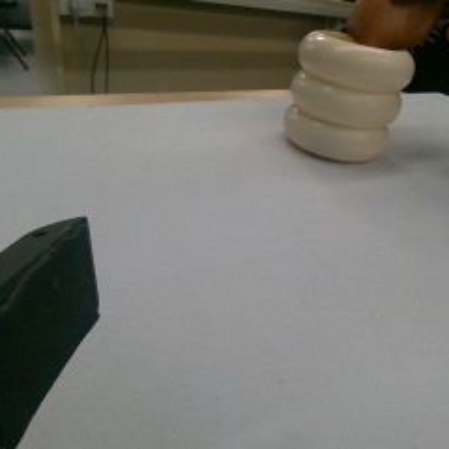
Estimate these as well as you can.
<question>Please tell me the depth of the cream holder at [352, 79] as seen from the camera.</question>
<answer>33.2 cm</answer>
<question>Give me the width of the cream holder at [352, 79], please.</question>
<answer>9.6 cm</answer>
